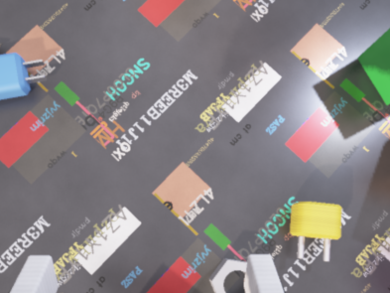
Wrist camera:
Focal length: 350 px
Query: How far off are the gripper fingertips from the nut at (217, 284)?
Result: I'd put it at 10.9 cm.
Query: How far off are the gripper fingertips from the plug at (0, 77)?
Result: I'd put it at 20.0 cm.
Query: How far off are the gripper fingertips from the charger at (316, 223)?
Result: I'd put it at 14.4 cm.
